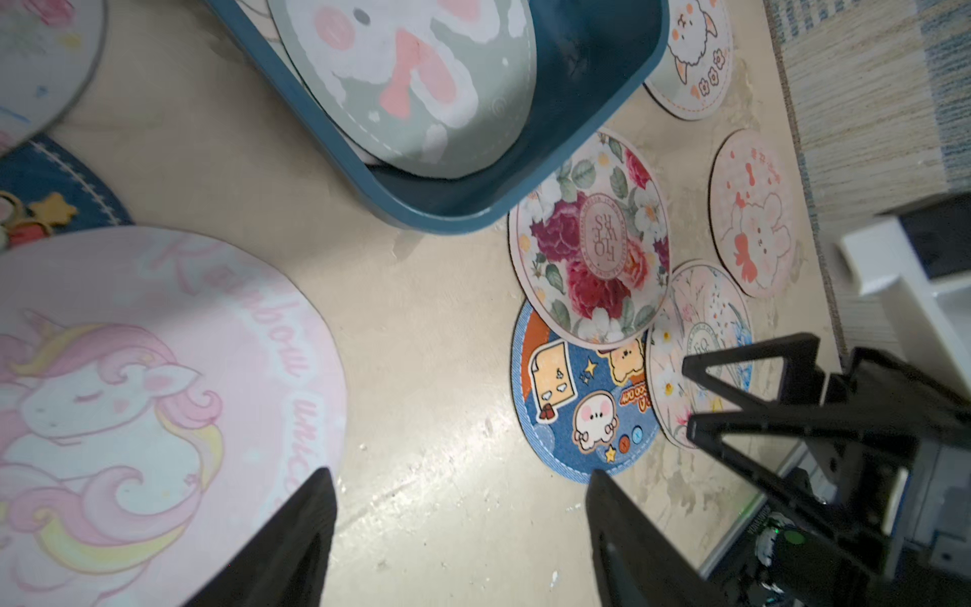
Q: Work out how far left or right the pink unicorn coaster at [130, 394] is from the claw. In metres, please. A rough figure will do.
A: 0.16 to the left
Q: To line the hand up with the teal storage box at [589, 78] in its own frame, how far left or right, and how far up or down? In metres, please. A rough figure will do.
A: 0.09 to the right, then 0.11 up
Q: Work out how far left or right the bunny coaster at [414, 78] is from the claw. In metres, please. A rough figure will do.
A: 0.04 to the left
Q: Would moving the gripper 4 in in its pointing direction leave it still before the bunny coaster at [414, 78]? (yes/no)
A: yes
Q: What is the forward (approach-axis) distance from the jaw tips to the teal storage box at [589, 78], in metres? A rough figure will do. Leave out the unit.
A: 0.23
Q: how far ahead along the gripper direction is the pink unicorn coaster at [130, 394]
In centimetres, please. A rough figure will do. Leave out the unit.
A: 6
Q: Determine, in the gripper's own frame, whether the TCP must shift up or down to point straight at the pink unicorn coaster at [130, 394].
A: down
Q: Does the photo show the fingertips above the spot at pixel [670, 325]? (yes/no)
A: no
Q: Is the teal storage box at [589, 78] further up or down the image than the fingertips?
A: up
